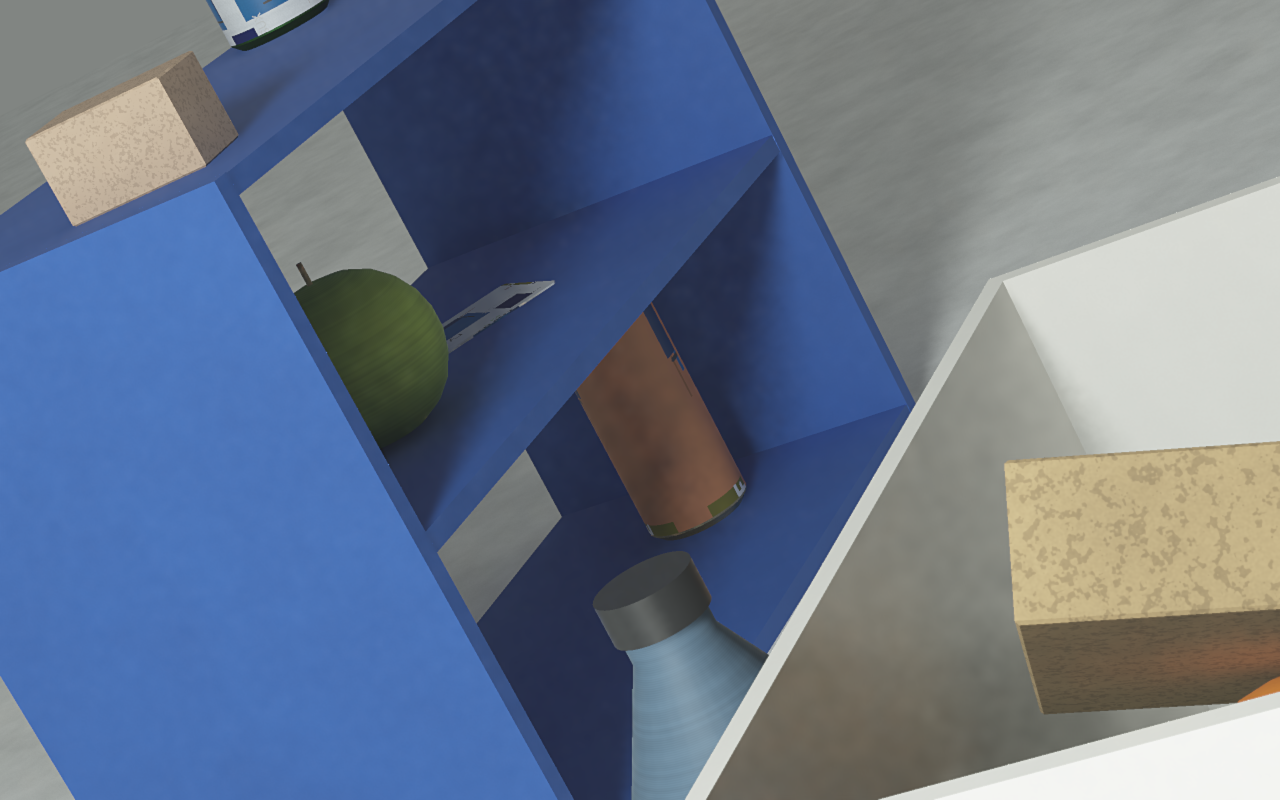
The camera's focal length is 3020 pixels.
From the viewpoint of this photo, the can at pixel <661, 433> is 144.1 centimetres away.
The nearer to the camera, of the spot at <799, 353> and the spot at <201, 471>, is the spot at <201, 471>.
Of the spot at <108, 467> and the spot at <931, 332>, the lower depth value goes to the spot at <108, 467>.
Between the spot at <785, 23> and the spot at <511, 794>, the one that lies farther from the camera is the spot at <785, 23>.
